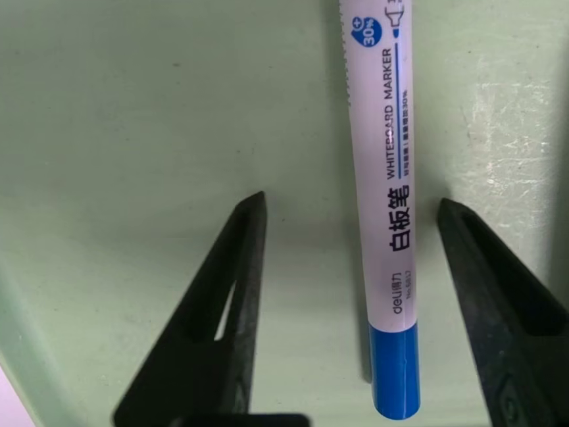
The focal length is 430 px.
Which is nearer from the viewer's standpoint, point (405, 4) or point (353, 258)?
point (405, 4)

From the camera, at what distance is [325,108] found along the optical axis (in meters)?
0.116

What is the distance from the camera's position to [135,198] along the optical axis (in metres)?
0.133

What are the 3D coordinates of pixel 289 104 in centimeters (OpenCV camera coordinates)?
(0.2, -3.0, 11.7)

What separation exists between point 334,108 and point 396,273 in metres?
0.049

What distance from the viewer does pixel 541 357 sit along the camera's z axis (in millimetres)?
75

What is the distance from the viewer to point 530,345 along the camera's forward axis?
3.04 inches

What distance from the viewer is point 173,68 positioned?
0.382 feet

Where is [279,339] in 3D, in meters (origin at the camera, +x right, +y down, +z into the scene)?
(-0.002, 0.044, 0.149)

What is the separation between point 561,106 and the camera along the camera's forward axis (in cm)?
10.9

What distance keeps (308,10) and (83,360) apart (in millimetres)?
144

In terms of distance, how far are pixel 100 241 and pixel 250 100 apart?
6.7 cm

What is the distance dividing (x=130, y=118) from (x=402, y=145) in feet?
0.247

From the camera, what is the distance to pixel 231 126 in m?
0.121

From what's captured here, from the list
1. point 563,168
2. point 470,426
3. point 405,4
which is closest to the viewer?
point 405,4

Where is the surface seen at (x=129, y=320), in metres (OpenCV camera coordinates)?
(-0.054, 0.038, 0.152)

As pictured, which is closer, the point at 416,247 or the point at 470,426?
the point at 416,247

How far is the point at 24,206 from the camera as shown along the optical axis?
0.452 ft

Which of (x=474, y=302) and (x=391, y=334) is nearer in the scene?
(x=474, y=302)

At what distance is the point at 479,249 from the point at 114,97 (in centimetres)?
10.6

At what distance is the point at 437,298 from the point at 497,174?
45 mm

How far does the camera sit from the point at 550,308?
0.085 m

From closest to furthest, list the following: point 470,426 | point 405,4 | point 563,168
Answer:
point 405,4, point 563,168, point 470,426
